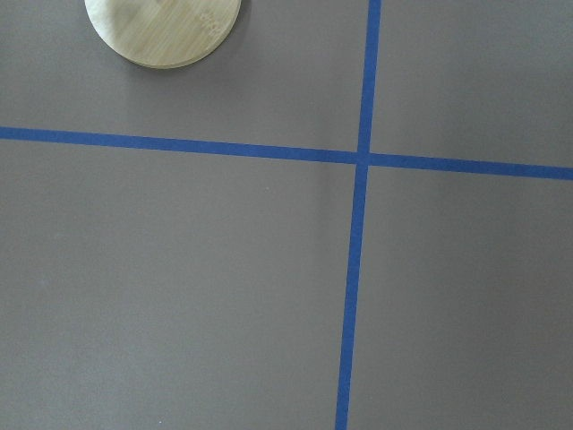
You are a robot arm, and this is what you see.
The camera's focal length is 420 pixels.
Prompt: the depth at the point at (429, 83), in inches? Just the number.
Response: 13.3

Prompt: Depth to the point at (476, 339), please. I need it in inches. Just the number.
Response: 13.6

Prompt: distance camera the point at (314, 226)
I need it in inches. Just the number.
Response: 13.7

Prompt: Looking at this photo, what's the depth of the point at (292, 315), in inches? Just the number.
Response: 13.8

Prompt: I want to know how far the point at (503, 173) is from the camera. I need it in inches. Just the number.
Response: 13.4

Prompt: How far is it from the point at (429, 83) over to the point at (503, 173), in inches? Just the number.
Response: 3.7

